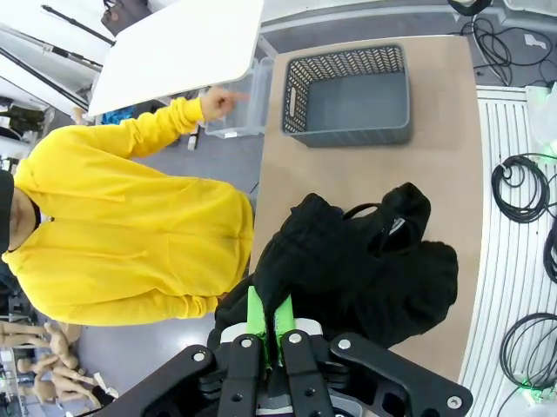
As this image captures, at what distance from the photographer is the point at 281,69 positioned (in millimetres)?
918

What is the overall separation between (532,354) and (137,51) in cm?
206.5

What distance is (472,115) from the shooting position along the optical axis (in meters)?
0.637

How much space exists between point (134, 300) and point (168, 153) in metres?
1.951

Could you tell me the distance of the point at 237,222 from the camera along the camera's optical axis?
3.167 ft

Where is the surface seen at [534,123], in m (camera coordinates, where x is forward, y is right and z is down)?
(0.648, 0.724, -0.245)

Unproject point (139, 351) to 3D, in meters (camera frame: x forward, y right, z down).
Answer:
(2.329, -1.180, 1.205)

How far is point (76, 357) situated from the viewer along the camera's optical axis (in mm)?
2782

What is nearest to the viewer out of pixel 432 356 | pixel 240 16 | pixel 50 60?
pixel 432 356

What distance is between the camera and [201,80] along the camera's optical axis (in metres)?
1.099

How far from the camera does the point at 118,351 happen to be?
2.473 m

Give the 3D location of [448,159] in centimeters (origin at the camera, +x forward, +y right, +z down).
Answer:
(65.7, 40.1, -12.1)

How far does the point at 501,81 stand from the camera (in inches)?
51.21

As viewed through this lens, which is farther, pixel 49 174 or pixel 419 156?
pixel 419 156

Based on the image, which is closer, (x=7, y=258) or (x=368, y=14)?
(x=7, y=258)

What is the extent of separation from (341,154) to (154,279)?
58.0 centimetres

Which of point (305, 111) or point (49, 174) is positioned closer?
point (49, 174)

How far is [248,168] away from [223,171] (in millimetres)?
212

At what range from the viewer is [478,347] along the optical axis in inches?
26.33

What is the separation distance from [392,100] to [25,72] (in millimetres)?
4396

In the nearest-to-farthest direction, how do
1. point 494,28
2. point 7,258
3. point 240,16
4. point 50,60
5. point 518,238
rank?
point 7,258, point 518,238, point 240,16, point 494,28, point 50,60

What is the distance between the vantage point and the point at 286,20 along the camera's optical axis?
1998 mm

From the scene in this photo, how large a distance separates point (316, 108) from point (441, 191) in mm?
404
